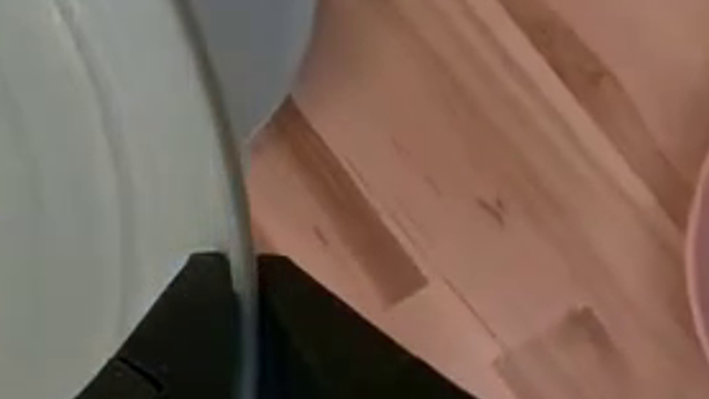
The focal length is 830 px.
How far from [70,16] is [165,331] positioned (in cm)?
4.8

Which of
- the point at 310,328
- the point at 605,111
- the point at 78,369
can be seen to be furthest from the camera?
the point at 605,111

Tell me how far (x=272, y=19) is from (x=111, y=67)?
250mm

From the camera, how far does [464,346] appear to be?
0.36m

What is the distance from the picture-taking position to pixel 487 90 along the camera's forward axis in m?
0.34

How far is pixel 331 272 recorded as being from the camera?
361 millimetres

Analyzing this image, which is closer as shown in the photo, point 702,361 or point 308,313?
point 308,313

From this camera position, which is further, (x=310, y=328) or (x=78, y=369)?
(x=78, y=369)

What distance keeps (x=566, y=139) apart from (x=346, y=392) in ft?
0.94

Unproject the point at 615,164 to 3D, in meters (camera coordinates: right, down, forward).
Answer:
(0.097, -0.014, 0.344)

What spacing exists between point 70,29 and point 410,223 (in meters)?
0.26

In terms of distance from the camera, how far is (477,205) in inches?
13.84

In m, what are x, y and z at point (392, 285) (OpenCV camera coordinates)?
(0.014, 0.035, 0.359)

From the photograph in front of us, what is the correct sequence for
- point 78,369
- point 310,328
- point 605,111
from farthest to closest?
point 605,111, point 78,369, point 310,328

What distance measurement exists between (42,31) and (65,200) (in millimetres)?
26

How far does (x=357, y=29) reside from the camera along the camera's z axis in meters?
0.35

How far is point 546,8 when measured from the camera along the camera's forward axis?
34.0 cm

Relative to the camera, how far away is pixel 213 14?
35.0 centimetres

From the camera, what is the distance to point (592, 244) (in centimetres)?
34.8

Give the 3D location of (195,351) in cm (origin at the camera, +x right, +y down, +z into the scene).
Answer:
(-1.5, 1.4, 7.5)

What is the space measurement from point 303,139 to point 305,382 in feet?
0.92

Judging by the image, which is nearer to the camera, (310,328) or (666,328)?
(310,328)

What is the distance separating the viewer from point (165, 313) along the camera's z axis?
8.4cm
